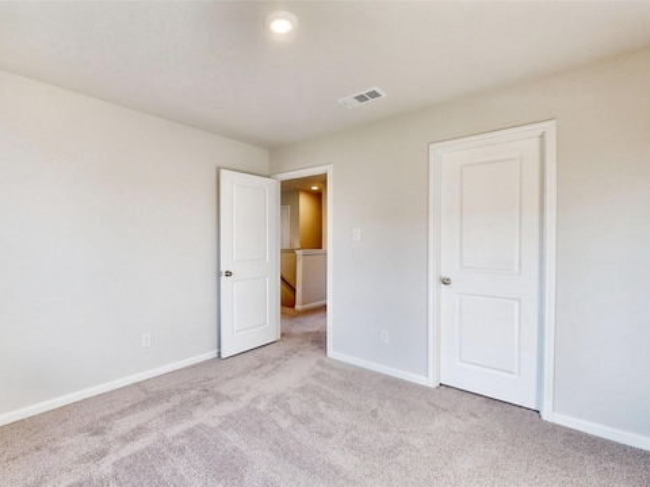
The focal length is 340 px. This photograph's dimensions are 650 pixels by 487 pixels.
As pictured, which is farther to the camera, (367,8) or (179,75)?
(179,75)

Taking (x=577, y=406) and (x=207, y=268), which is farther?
(x=207, y=268)

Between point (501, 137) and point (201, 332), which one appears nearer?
point (501, 137)

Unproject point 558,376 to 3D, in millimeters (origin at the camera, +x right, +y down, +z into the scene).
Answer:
(1491, 865, 2361)

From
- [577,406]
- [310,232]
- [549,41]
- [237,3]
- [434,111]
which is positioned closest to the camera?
[237,3]

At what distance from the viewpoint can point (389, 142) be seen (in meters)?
3.03

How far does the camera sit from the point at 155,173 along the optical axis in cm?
279

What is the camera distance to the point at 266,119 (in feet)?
9.55

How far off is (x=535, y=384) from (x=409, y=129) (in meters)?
2.12

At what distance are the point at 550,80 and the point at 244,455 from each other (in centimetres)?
297

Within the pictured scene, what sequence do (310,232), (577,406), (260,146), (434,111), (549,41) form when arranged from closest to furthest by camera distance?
(549,41) → (577,406) → (434,111) → (260,146) → (310,232)

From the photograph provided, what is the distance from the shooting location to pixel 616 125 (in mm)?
2165

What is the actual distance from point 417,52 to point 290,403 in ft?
7.95

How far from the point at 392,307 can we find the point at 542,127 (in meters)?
1.70

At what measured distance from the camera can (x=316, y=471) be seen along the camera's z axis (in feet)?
5.71

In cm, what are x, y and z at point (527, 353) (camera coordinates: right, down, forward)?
(139, 77, 252)

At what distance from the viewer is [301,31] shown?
1723 mm

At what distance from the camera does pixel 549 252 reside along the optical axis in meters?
2.35

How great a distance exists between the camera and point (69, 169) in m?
2.25

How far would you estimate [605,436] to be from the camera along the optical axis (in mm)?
2213

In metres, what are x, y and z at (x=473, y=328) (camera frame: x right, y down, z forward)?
(1.12, 0.65, 2.73)

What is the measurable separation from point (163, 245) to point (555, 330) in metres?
3.02

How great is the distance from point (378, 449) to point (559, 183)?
6.52 ft
